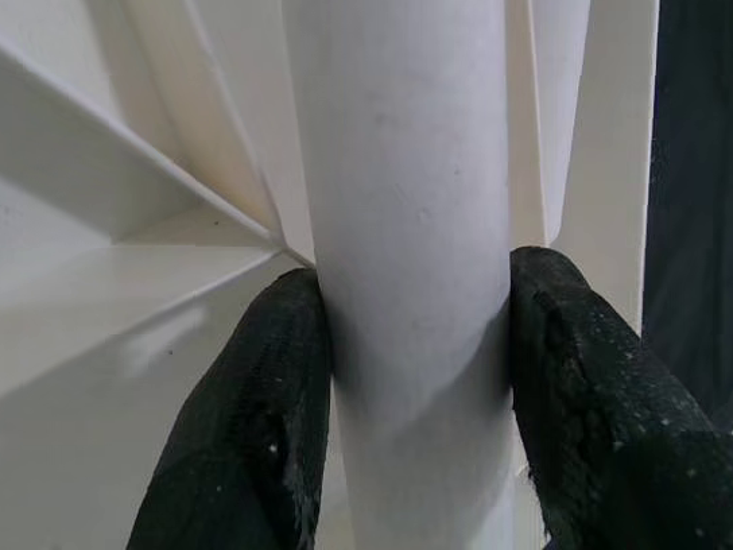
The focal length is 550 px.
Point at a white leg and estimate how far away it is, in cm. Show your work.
Pixel: (402, 213)
Edge pixels: (311, 228), (508, 223)
Apparent span = √((508 − 311)² + (228 − 223)²) = 197 px
Actual span ≈ 3.0 cm
Depth = focal length × actual span ÷ apparent span = 550 × 3.0 ÷ 197 = 8.4 cm
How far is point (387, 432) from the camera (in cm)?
8.9
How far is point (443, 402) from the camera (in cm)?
8.4
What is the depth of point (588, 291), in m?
0.078
